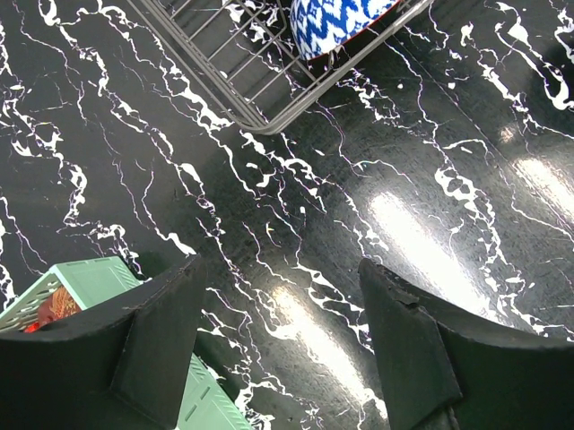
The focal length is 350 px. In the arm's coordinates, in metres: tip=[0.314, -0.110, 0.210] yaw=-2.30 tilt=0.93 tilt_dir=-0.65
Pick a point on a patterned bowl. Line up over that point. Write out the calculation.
Patterned bowl: at (324, 24)
Going straight down, the gripper lands at: (306, 250)
Error right in the image ≈ 0.017 m
Error up in the image ≈ 0.170 m
Image right, in the arm's axes = (cos(yaw), sin(yaw)) = (cos(-2.30), sin(-2.30)) = (-0.666, -0.746)
Image up, in the arm's axes = (-sin(yaw), cos(yaw)) = (0.746, -0.666)
Move = error right × image right + error up × image up = 0.017 × (-0.666, -0.746) + 0.170 × (0.746, -0.666) = (0.115, -0.126) m
New position = tip + move = (0.314, -0.110) + (0.115, -0.126) = (0.429, -0.236) m
Length of the move = √(0.115² + (-0.126)²) = 0.171 m
Lined up before the move (within 0.02 m)? 0.171 ≥ 0.02, so no
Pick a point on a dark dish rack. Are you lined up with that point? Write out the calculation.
Dark dish rack: at (234, 45)
Going straight down, the gripper lands at: (306, 250)
Error right in the image ≈ -0.077 m
Error up in the image ≈ 0.212 m
Image right, in the arm's axes = (cos(yaw), sin(yaw)) = (cos(-2.30), sin(-2.30)) = (-0.666, -0.746)
Image up, in the arm's axes = (-sin(yaw), cos(yaw)) = (0.746, -0.666)
Move = error right × image right + error up × image up = -0.077 × (-0.666, -0.746) + 0.212 × (0.746, -0.666) = (0.209, -0.084) m
New position = tip + move = (0.314, -0.110) + (0.209, -0.084) = (0.523, -0.194) m
Length of the move = √(0.209² + (-0.084)²) = 0.225 m
Lined up (within 0.02 m)? 0.225 ≥ 0.02, so no
